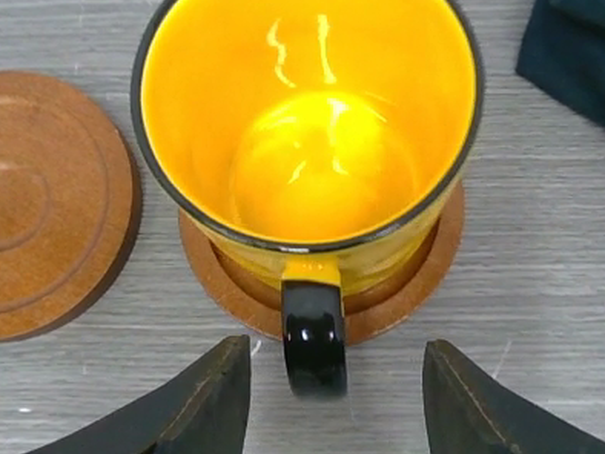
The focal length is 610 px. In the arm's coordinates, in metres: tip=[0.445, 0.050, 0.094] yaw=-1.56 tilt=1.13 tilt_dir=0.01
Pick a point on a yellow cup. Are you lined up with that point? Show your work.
Yellow cup: at (306, 92)
Spot straight below the gripper: (334, 352)
Error right in the image ~ -0.010 m
Error up in the image ~ 0.093 m
Image right, in the arm's axes = (cos(yaw), sin(yaw)) = (cos(-1.56), sin(-1.56)) = (0.011, -1.000)
Image up, in the arm's axes = (-sin(yaw), cos(yaw)) = (1.000, 0.011)
Move = error right * image right + error up * image up = -0.010 * (0.011, -1.000) + 0.093 * (1.000, 0.011) = (0.093, 0.011) m
New position = tip + move = (0.445, 0.050) + (0.093, 0.011) = (0.538, 0.061) m
Distance to move = sqrt(0.093**2 + 0.011**2) = 0.094 m
Lined up (within 0.02 m)? 0.094 >= 0.02, so no
